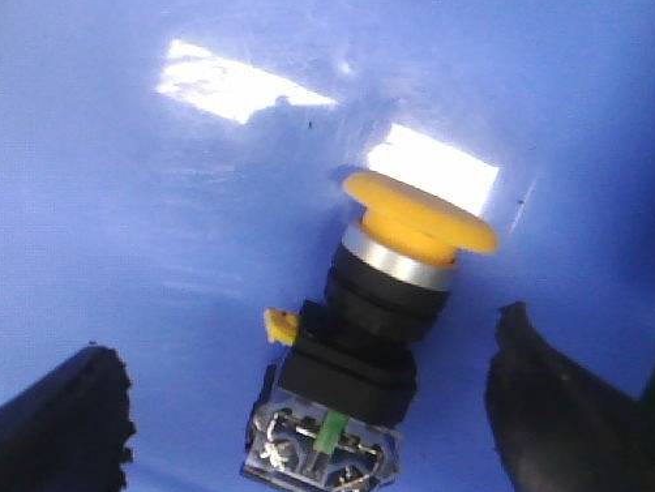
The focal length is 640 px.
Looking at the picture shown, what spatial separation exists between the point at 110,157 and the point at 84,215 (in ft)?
0.06

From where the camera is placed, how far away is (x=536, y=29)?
16.7 cm

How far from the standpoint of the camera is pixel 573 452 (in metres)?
0.09

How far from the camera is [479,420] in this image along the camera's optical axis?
0.602ft

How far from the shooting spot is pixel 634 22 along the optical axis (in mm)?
166

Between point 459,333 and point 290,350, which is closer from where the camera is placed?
point 290,350

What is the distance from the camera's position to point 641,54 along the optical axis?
0.17m

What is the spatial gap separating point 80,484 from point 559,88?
144mm

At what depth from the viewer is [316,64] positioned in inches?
6.64

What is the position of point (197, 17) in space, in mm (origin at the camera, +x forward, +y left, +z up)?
(167, 34, 60)

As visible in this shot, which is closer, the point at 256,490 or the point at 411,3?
the point at 411,3

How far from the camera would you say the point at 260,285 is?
0.18m

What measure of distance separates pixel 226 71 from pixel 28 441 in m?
0.12

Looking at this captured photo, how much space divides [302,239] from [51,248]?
70mm

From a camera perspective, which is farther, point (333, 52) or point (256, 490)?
point (256, 490)

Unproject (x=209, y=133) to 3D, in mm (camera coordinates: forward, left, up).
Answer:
(172, 32, 30)

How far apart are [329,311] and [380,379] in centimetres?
2.1

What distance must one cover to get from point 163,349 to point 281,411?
1.80 inches

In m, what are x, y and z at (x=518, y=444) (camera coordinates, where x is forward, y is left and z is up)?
(0.109, -0.032, -0.033)

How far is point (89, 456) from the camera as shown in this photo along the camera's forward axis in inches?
3.88

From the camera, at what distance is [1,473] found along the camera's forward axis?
74mm
